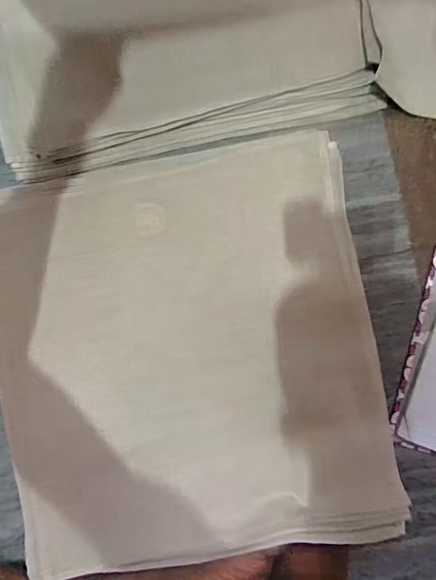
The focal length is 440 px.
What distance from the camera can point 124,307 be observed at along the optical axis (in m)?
0.49

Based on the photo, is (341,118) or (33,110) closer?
(33,110)

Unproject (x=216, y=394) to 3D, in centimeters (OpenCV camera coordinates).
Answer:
(-0.3, 11.4, 49.9)

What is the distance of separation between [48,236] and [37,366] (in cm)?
14.4

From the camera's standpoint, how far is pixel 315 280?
491 millimetres

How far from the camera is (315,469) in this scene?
479 millimetres

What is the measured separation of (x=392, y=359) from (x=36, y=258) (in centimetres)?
42.3

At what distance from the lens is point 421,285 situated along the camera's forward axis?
53.7cm

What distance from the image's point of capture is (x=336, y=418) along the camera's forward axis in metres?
0.49

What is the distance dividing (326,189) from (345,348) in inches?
6.75

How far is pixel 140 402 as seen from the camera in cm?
49.5

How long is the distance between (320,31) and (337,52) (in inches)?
1.27

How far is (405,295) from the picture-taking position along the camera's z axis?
1.750 feet

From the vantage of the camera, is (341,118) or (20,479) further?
(341,118)

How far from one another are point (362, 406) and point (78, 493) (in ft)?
1.04

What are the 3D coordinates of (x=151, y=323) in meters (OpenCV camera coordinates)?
(-0.077, 0.037, 0.497)

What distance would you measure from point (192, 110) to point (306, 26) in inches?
6.31

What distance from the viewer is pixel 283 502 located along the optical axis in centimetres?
47.5

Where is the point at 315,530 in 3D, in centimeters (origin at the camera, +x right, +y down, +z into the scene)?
(9.4, 23.8, 46.6)

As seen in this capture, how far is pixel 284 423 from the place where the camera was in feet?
1.60
